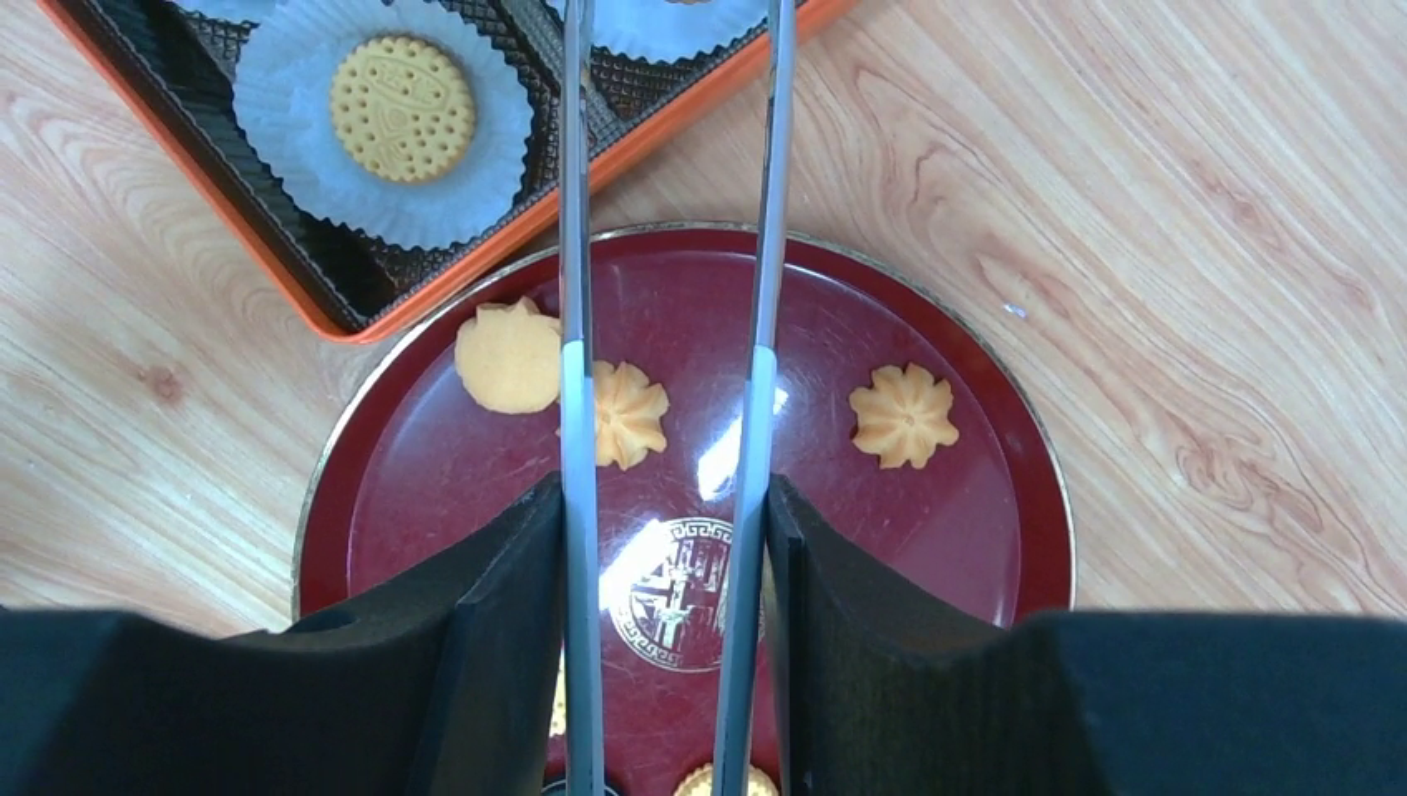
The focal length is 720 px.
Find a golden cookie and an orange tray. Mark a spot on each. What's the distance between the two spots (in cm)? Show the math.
Golden cookie: at (402, 100), depth: about 23.9 cm
Orange tray: at (364, 286), depth: about 23.9 cm
Difference in the image plane: about 6.4 cm
Depth difference = 23.9 - 23.9 = 0.0 cm
Total distance = sqrt(difference in the image plane^2 + depth difference^2) = sqrt(6.4^2 + 0.0^2) = 6.4 cm
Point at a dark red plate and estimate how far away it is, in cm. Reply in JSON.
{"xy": [432, 460], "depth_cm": 27.5}
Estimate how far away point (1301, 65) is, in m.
0.272
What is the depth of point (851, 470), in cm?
29.1
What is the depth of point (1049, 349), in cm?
28.9
